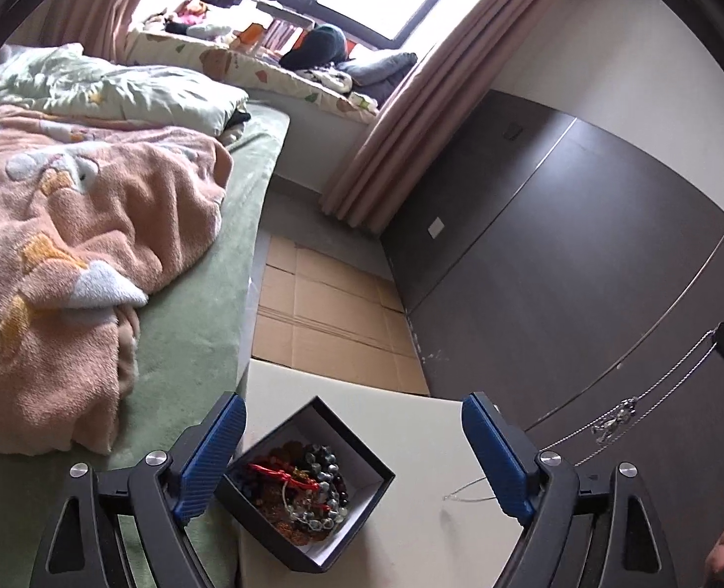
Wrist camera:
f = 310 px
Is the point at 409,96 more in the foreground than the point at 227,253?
Nope.
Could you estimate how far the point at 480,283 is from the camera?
1.108m.
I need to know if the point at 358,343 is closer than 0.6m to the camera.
Nope.
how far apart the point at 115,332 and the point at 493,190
1.346m.
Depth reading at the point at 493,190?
1.186m.
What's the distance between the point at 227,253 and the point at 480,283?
0.945m.
